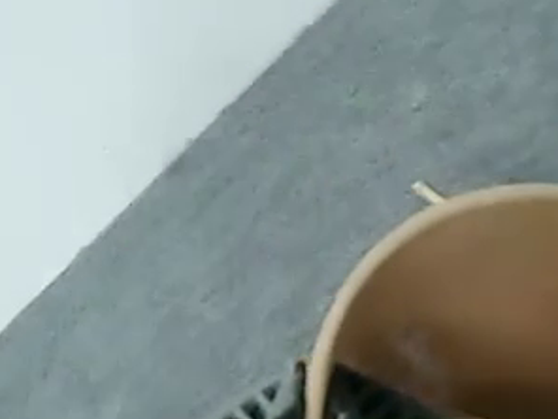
Depth to the point at (460,55), please.
53.1 cm
The point at (487,83) and the point at (164,74): distance?
21.5 cm
Answer this for the image: the point at (200,44) closer to the camera than the point at (213,351)? Reply YES or NO.
NO
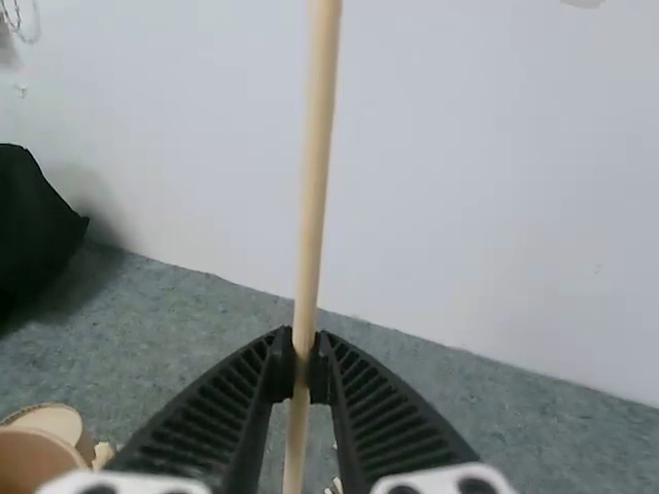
Depth to the point at (268,323), please.
52.3 cm
The point at (268,323) and the point at (193,258): distance?
14.6 cm
Answer this for the image: the point at (242,146) closer to the camera than the point at (635,263)? Reply YES or NO.
NO
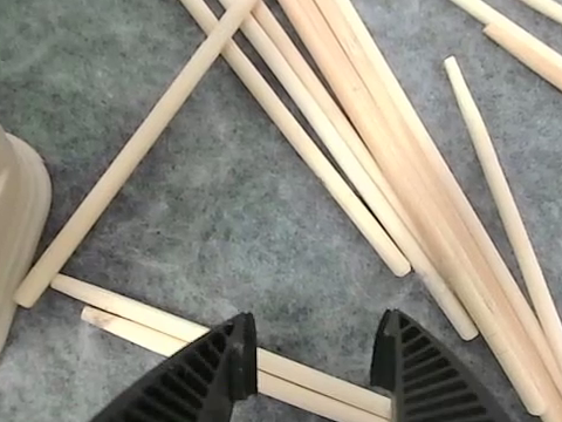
Depth to the point at (268,39), please.
17.5 cm
The point at (268,39) and the point at (457,162): distance?
7.5 cm
Answer this for the image: the point at (134,297) closer to the camera than the point at (457,162)? Reply YES or NO.
YES
